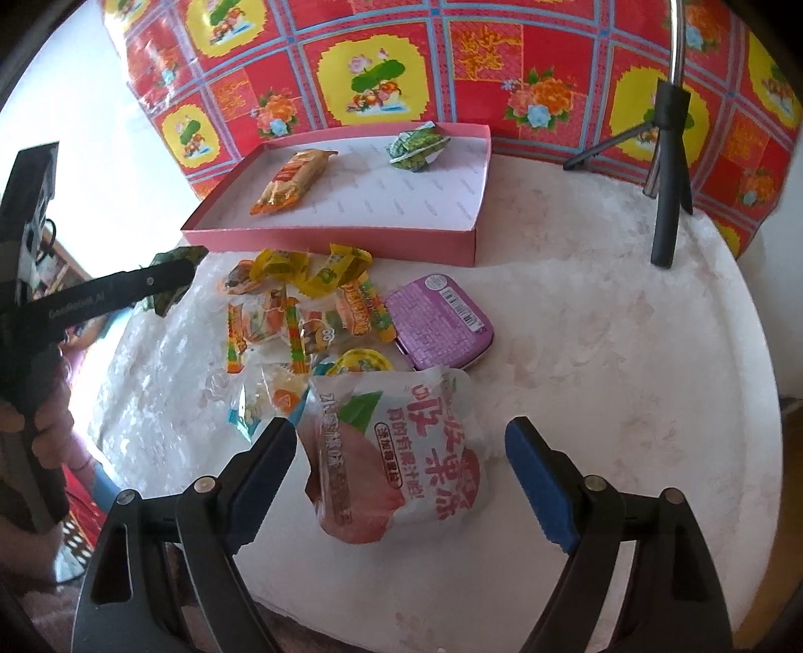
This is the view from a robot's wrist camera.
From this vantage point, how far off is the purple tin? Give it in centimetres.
16
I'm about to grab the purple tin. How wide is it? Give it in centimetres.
5
